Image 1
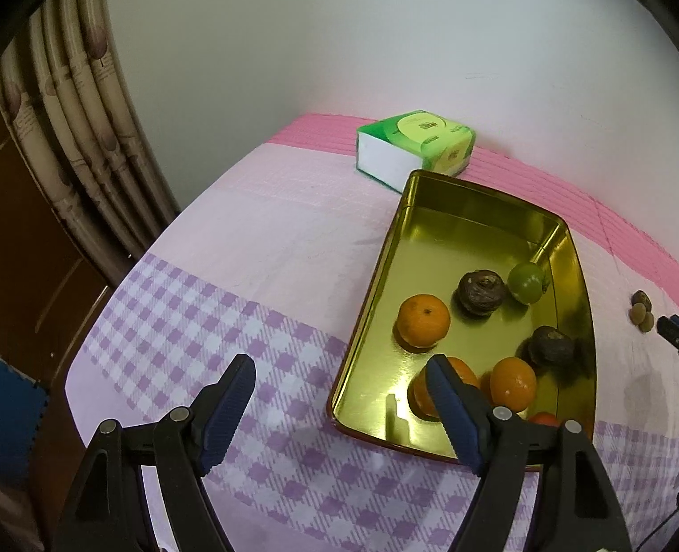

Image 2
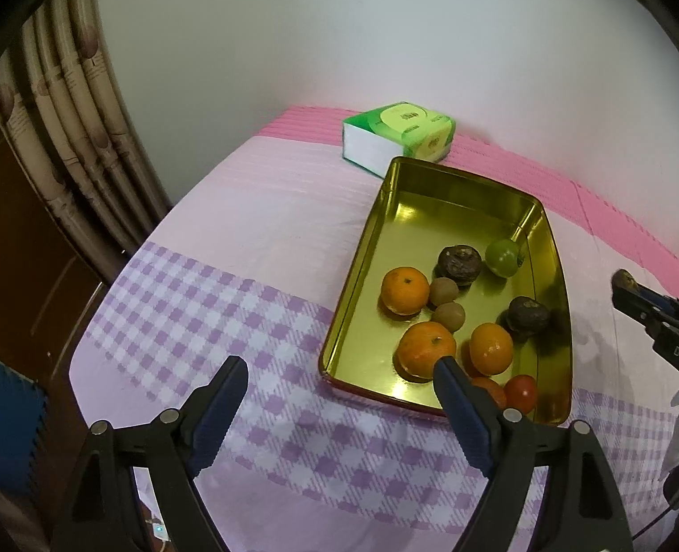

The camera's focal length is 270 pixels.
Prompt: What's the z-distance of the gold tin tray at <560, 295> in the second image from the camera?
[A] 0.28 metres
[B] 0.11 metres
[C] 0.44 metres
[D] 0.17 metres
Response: D

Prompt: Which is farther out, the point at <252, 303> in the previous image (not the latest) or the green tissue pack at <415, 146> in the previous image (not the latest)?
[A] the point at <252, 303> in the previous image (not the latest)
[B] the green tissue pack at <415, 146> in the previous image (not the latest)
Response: B

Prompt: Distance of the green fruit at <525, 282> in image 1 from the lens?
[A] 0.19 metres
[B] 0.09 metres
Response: A

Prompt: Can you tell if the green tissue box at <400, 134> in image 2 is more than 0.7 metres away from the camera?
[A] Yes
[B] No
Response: B

